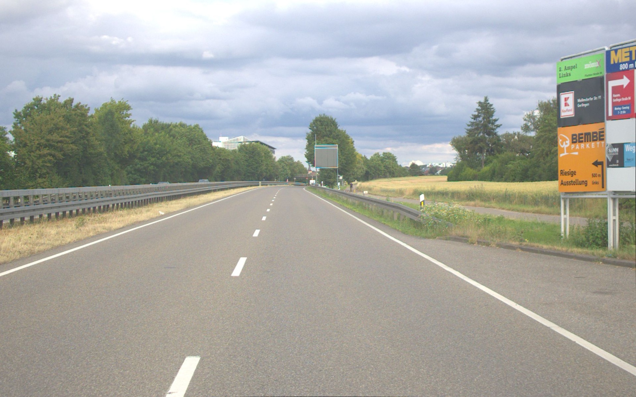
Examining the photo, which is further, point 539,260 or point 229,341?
point 539,260

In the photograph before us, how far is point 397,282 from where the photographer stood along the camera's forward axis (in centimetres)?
1687

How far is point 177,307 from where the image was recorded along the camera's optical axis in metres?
13.4

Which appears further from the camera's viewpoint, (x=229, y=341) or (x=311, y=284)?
(x=311, y=284)

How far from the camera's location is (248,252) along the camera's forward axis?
2310 cm

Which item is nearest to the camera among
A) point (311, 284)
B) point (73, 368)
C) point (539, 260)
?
point (73, 368)

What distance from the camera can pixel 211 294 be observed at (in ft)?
48.9

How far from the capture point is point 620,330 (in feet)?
38.4

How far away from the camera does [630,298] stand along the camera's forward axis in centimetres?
1455

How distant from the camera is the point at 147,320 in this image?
1221cm

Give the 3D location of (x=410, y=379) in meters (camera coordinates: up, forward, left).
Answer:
(-1.42, 8.79, -0.73)

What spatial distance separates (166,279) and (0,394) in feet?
29.3

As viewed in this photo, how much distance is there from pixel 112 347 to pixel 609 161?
14.3 meters

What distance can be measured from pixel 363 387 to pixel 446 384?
0.62 metres

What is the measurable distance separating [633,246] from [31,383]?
50.8 ft

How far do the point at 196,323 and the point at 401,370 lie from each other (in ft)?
11.3

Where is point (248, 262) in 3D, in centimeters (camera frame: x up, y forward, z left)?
(-120, 2016, 119)

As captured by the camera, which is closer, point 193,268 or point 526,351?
point 526,351

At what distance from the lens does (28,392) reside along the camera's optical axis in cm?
812

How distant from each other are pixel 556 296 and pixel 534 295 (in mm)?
290

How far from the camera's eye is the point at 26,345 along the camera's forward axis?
10.3 metres

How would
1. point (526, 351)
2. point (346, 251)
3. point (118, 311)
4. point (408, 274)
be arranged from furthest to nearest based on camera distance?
point (346, 251) > point (408, 274) > point (118, 311) > point (526, 351)

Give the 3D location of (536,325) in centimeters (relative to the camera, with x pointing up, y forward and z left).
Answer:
(-137, 1197, -232)
